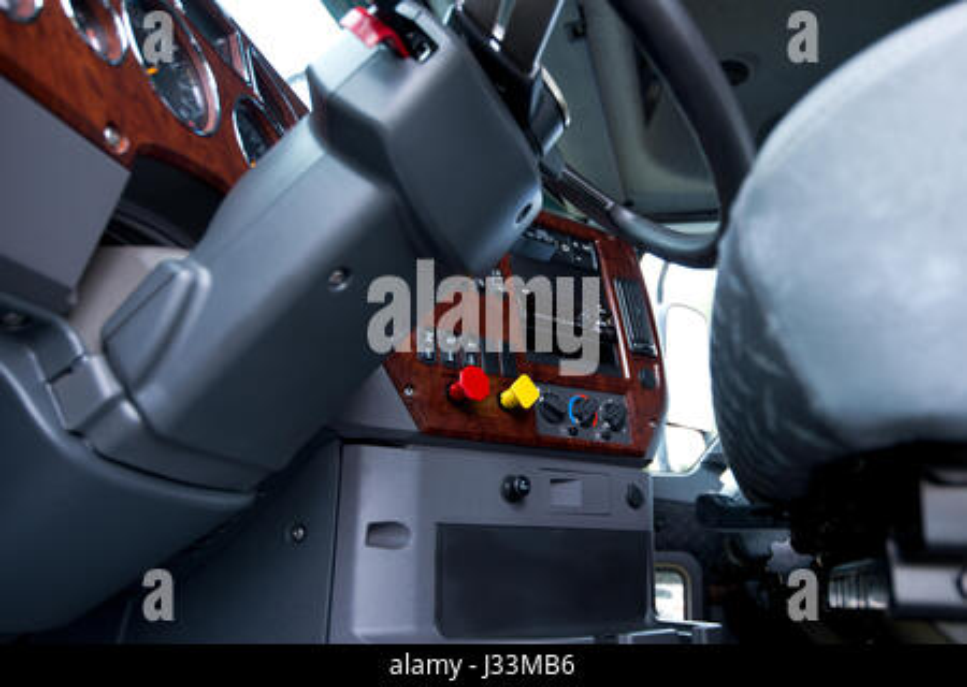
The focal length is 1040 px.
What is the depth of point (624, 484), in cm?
116.2
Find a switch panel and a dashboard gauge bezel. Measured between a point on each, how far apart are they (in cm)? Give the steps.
Switch panel: at (583, 415), depth ≈ 112.8 cm
Dashboard gauge bezel: at (265, 119), depth ≈ 94.9 cm
Gap across the image ≈ 41.8 cm
Depth gap = 112.8 − 94.9 = 17.9 cm
Distance = √(gap across the image² + depth gap²) = √(41.8² + 17.9²) = 45.5 cm
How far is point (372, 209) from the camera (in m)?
0.709
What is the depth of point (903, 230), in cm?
51.9
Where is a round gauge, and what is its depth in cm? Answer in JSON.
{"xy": [254, 129], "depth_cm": 94.5}
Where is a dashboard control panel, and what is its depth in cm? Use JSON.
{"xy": [533, 374], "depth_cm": 110.9}
